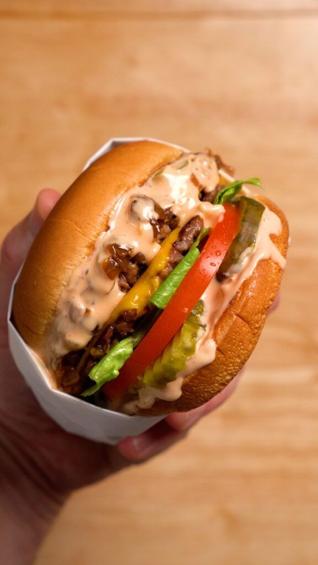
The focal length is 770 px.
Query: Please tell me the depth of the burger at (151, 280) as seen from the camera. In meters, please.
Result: 0.308
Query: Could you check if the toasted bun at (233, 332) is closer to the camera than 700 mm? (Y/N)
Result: Y
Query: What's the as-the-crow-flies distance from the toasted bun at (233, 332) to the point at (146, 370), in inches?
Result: 1.5
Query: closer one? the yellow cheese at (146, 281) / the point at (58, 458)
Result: yellow cheese at (146, 281)
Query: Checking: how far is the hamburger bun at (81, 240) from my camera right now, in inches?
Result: 12.0
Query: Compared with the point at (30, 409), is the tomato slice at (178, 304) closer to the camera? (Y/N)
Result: Y
